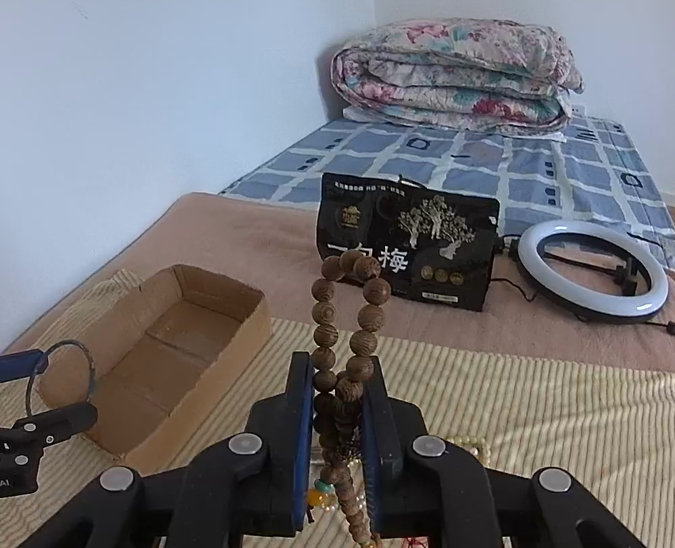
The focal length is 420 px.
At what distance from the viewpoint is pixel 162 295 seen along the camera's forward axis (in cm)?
53.7

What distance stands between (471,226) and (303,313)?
242mm

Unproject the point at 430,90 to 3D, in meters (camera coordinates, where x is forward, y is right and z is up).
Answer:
(1.118, 0.277, 0.538)

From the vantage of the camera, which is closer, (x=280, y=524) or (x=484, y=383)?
(x=280, y=524)

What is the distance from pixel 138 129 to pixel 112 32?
0.197 meters

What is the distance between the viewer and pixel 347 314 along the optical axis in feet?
1.757

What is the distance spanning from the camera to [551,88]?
949 millimetres

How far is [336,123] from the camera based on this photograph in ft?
4.271

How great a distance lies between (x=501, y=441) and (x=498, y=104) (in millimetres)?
997

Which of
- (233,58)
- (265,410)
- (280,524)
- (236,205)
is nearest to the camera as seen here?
(280,524)

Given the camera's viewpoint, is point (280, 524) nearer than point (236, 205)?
Yes

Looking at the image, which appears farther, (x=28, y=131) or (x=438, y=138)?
(x=438, y=138)

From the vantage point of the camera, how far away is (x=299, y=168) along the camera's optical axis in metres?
0.992

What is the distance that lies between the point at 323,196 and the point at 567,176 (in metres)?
0.645

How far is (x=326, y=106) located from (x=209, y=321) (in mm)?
981

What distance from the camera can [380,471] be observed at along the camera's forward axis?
7.5cm

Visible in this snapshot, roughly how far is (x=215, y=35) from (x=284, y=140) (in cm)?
39.1

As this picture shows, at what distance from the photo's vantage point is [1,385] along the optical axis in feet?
1.441

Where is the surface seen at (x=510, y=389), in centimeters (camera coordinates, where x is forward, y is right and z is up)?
(41.0, 18.6, -12.6)

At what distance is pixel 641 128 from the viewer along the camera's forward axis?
123.2cm

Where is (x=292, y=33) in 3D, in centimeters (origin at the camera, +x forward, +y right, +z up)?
(102.5, -12.3, 67.5)

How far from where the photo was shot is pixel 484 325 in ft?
1.635

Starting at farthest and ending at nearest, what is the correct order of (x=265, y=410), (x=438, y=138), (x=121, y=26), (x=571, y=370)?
(x=438, y=138)
(x=121, y=26)
(x=571, y=370)
(x=265, y=410)
